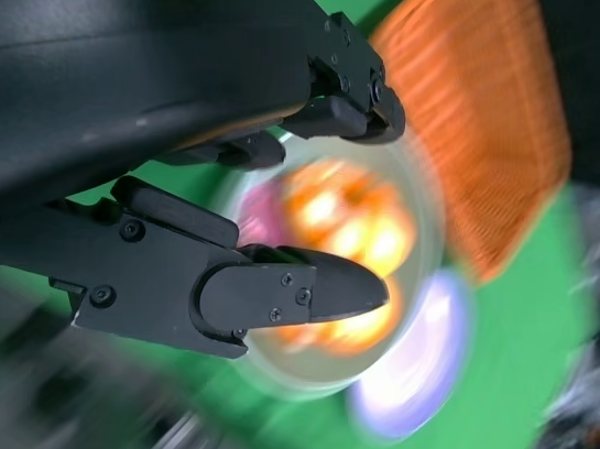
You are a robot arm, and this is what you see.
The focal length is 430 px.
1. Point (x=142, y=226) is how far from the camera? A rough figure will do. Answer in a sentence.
Point (x=142, y=226) sits 91 millimeters from the camera.
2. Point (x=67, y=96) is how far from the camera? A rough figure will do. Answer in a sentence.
Point (x=67, y=96) sits 53 millimeters from the camera.
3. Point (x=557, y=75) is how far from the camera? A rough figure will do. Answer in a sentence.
Point (x=557, y=75) sits 797 millimeters from the camera.
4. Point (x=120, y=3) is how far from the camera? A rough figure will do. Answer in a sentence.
Point (x=120, y=3) sits 57 millimeters from the camera.
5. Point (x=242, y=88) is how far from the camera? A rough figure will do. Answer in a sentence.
Point (x=242, y=88) sits 72 millimeters from the camera.
